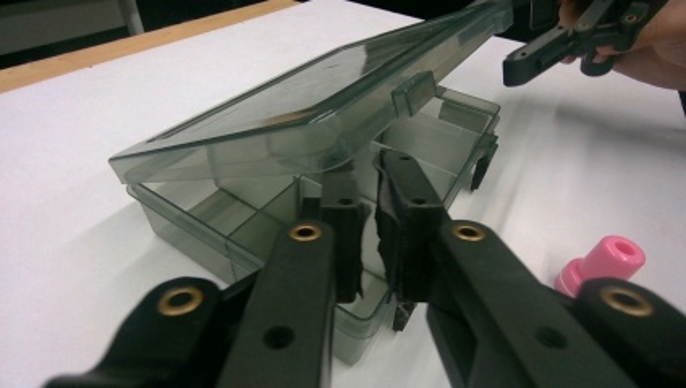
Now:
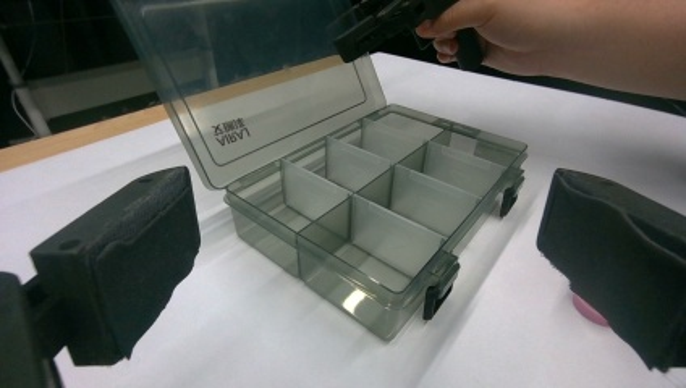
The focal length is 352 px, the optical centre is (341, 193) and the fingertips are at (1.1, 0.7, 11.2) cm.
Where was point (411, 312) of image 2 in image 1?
[378, 327]
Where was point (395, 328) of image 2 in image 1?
[360, 352]
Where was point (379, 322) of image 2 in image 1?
[343, 349]
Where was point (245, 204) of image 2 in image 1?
[155, 198]
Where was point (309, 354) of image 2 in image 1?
out of view
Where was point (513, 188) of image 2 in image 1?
[487, 158]
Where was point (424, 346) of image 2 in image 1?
[397, 363]
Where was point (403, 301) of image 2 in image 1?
[369, 327]
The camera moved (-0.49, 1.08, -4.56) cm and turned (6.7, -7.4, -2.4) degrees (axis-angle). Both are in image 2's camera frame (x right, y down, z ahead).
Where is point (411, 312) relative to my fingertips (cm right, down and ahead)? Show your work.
Match in image 1: (378, 327)
Lens distortion: small
Corrected for the turn = (378, 327) rotated by (-6.7, 7.4, 2.4) degrees = (421, 383)
Disparity in y = 383 - 312 = 71 px
Pixels from centre = 383 - 193 = 190 px
Depth = (focal length * move down - pixels from centre * move ahead) / disparity = (352 * 1.08 - 190 * (-4.56)) / 71 = (380.16 - (-866.4)) / 71 = 1246.56 / 71 = 17.6 cm
Right of the camera = (x - centre x) * depth / focal length = (411 - 341) * 17.6 / 352 = 3.5 cm
Down from the camera = (y - centre y) * depth / focal length = (312 - 193) * 17.6 / 352 = 6.0 cm
Offset = (right, down, depth) - fingertips = (3.5, 6.0, 17.6) - (1.1, 0.7, 11.2) = (2.4, 5.3, 6.4) cm
Between the fingers? no
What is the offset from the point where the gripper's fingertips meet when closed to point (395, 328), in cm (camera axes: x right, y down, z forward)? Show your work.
Match in image 1: (360, 352)
Lens distortion: small
Corrected for the turn = (360, 352) rotated by (-6.7, 7.4, 2.4) degrees = (401, 409)
Disparity in y = 409 - 328 = 81 px
Pixels from centre = 409 - 193 = 216 px
Depth = (focal length * move down - pixels from centre * move ahead) / disparity = (352 * 1.08 - 216 * (-4.56)) / 81 = (380.16 - (-984.96)) / 81 = 1365.12 / 81 = 16.9 cm
Right of the camera = (x - centre x) * depth / focal length = (395 - 341) * 16.9 / 352 = 2.6 cm
Down from the camera = (y - centre y) * depth / focal length = (328 - 193) * 16.9 / 352 = 6.5 cm
Offset = (right, down, depth) - fingertips = (2.6, 6.5, 16.9) - (1.1, 0.7, 11.2) = (1.5, 5.8, 5.7) cm
Between the fingers? no
